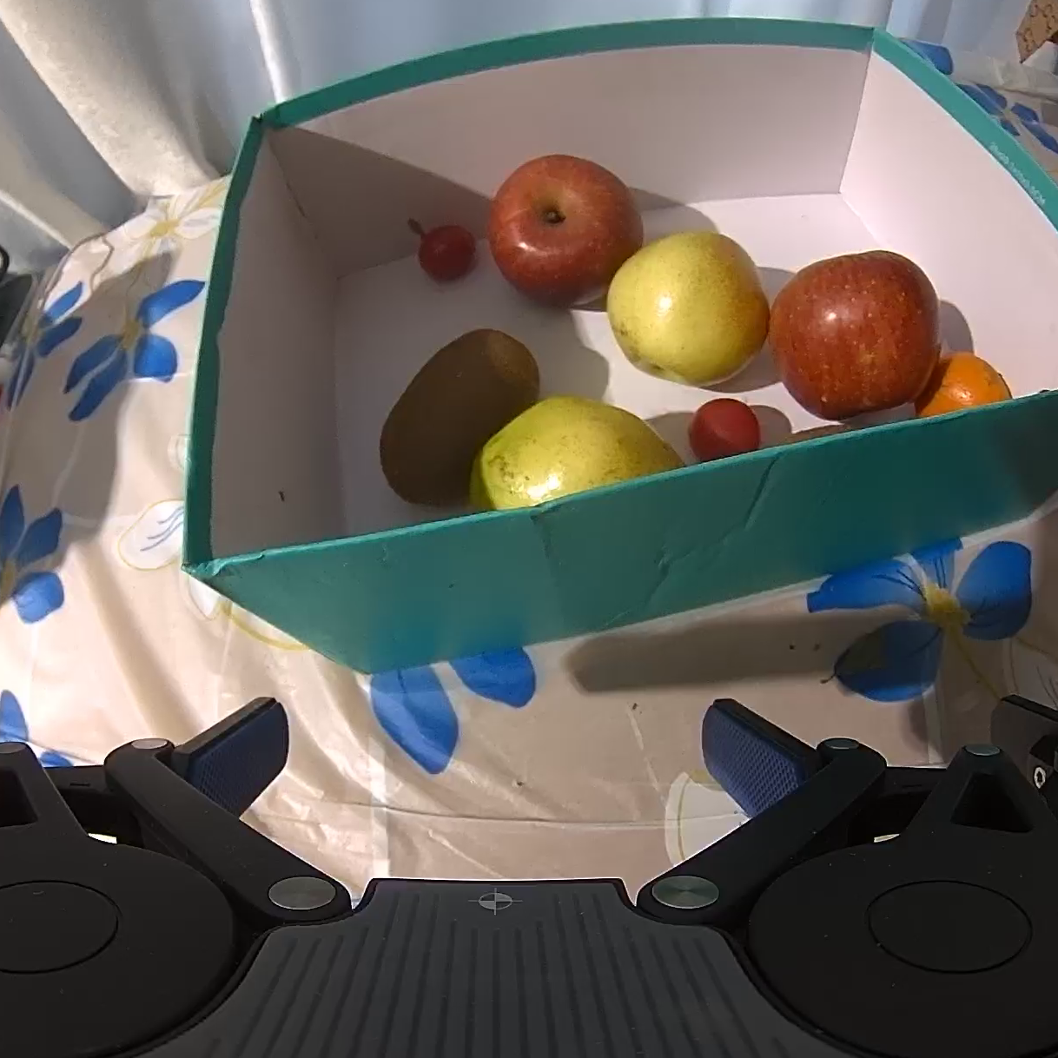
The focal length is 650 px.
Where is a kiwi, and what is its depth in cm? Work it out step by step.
Position in the image: (479, 383)
Opposite edges: (398, 494), (512, 337)
Span in pixels = sqrt((512 - 398)^2 + (494 - 337)^2) = 194 px
Physical span: about 7.0 cm
Distance = focal length * physical span / span in pixels = 650 * 7.0 / 194 = 23.5 cm
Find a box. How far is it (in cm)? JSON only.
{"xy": [806, 140], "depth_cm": 24.8}
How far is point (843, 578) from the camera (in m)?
0.210
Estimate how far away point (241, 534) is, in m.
0.159
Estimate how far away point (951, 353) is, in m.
0.197
